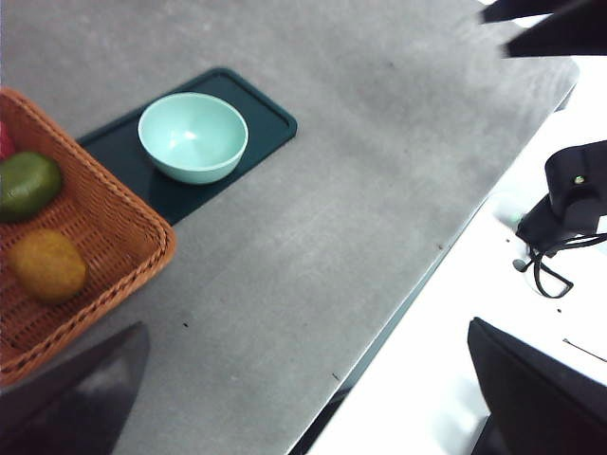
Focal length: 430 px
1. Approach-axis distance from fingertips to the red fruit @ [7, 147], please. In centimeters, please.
Around 32.9 cm forward.
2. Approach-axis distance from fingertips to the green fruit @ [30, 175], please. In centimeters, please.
Around 30.5 cm forward.
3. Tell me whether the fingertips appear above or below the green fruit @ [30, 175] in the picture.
In the picture, the fingertips are below the green fruit @ [30, 175].
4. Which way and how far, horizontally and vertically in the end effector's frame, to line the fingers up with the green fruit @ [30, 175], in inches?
Move 10.7 in left and 1.1 in down.
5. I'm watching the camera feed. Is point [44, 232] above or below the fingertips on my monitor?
Point [44, 232] appears above the fingertips in the picture.
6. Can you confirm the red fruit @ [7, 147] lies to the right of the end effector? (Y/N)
N
